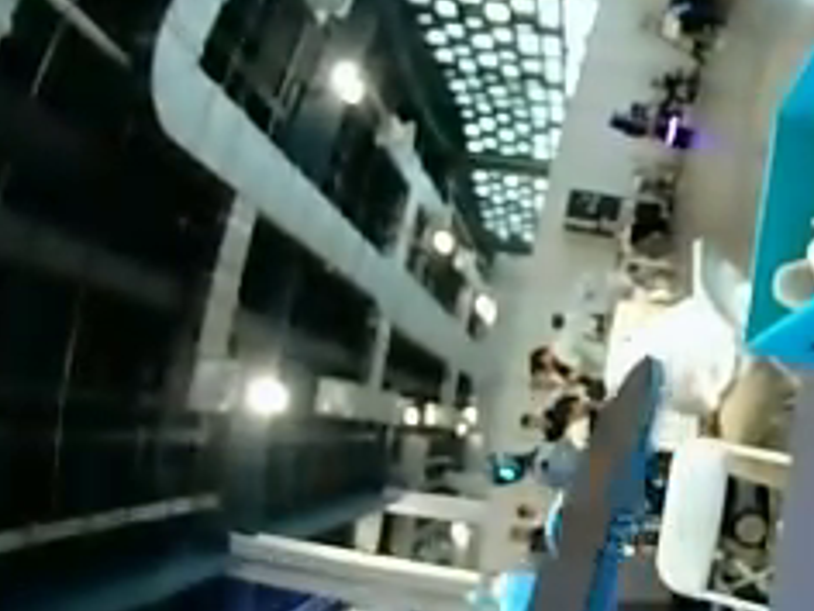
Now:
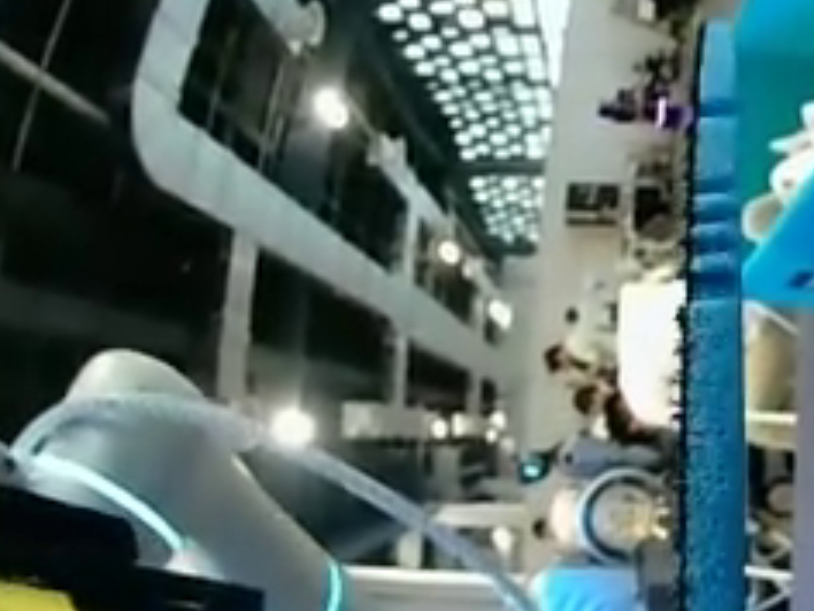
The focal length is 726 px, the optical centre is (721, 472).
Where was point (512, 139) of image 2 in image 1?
[520, 137]
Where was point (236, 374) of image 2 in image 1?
[219, 335]
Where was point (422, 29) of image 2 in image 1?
[447, 15]
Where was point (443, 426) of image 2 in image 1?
[415, 414]
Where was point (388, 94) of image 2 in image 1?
[404, 76]
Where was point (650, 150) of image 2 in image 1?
[656, 167]
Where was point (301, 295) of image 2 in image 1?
[293, 265]
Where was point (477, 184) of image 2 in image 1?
[480, 178]
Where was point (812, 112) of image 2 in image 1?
out of view
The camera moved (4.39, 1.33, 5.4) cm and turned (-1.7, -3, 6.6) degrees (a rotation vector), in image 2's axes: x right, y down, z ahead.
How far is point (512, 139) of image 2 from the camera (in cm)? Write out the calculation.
In image 1: (520, 137)
Lens distortion: too large to triangulate
Estimated depth ~ 729.7 cm
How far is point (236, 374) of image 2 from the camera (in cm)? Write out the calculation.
In image 1: (219, 335)
Lens distortion: too large to triangulate
Estimated depth ~ 548.0 cm
